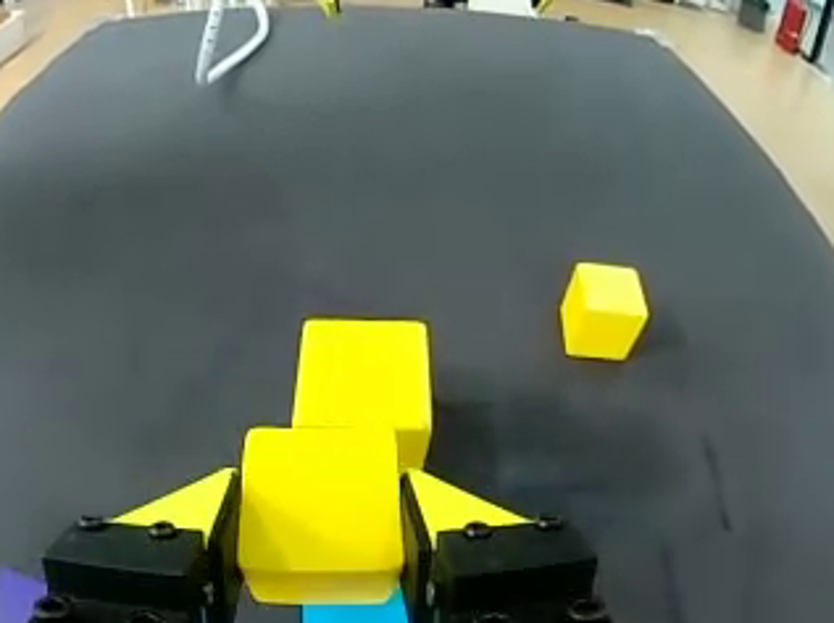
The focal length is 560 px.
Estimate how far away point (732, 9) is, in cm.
341.8
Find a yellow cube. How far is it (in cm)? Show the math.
Position in the image: (361, 379)
Edge pixels: (296, 390), (430, 394)
Apparent span = sqrt((430 - 296)^2 + (394 - 390)^2) = 134 px
Physical span: about 3.0 cm
Depth = focal length * physical span / apparent span = 560 * 3.0 / 134 = 12.5 cm
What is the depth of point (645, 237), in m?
0.29
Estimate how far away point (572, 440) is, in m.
0.20
